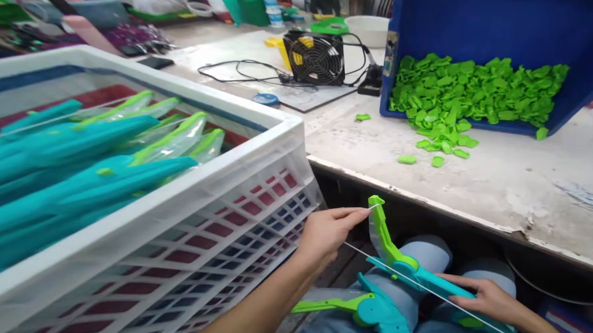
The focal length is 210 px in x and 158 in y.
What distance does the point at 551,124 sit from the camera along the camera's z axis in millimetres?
373

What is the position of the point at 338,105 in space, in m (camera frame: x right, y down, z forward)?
(0.121, -0.226, 0.641)

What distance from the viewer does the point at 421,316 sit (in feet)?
1.011

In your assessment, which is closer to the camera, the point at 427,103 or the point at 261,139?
the point at 261,139

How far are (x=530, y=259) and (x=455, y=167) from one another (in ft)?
1.648

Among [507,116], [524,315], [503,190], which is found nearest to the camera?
[524,315]

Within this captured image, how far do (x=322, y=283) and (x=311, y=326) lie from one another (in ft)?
1.908

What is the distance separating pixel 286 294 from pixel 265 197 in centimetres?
21.1

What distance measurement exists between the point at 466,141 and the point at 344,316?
1.817 ft

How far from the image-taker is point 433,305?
0.961 ft

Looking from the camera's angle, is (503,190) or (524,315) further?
(503,190)

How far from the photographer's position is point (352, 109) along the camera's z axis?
2.048 ft

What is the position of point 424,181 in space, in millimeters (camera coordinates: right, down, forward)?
(248, 33, 372)

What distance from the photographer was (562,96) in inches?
14.83

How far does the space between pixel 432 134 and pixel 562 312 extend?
2.396 feet

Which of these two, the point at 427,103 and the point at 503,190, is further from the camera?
the point at 427,103

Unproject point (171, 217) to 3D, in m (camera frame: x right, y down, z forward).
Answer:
(-0.134, 0.081, 0.308)

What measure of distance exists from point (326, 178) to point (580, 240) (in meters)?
0.527

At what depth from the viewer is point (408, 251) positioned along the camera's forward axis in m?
0.376

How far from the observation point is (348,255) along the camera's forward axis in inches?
36.03

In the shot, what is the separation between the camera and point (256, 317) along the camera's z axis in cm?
22.7

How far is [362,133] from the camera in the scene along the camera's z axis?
0.525m

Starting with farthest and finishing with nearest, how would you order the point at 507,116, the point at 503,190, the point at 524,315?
the point at 507,116 > the point at 503,190 > the point at 524,315
